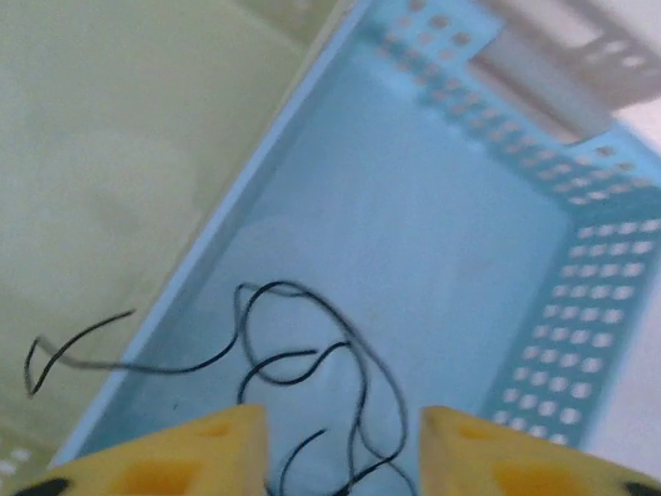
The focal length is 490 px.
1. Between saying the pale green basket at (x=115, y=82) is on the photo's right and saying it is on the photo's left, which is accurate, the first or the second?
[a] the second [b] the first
a
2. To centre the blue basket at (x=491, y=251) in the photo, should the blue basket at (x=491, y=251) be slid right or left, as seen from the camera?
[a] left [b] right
a
